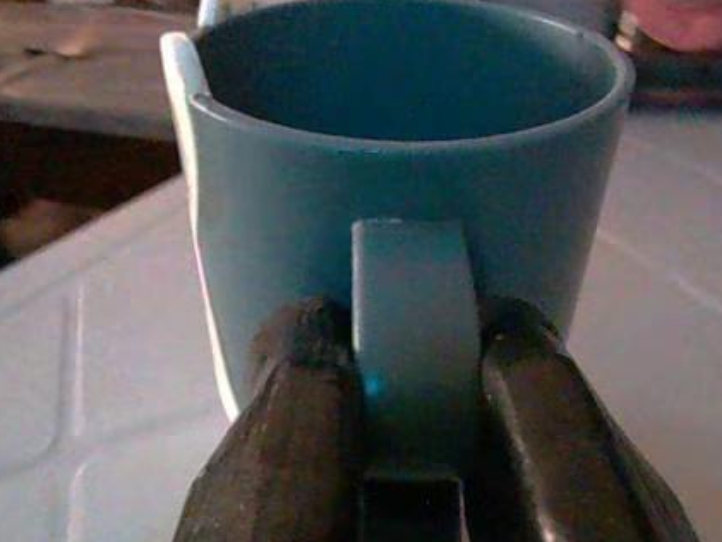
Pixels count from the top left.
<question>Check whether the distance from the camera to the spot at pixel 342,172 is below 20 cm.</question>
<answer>Yep.</answer>
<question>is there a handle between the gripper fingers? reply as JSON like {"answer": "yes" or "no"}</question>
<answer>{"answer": "yes"}</answer>
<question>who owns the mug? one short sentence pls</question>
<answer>I can't tell who owns it from the photo.</answer>
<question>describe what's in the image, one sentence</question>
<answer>Two dark gripper fingers are on either side of the handle of a teal mug, which has a white piece along its left side and sits over a light-colored surface with grooved lines.</answer>
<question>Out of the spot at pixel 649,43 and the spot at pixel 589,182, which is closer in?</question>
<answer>That would be the spot at pixel 589,182.</answer>
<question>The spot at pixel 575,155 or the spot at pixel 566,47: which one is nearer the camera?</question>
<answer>the spot at pixel 575,155</answer>
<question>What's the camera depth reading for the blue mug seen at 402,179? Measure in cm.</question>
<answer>It's about 8.7 cm away.</answer>
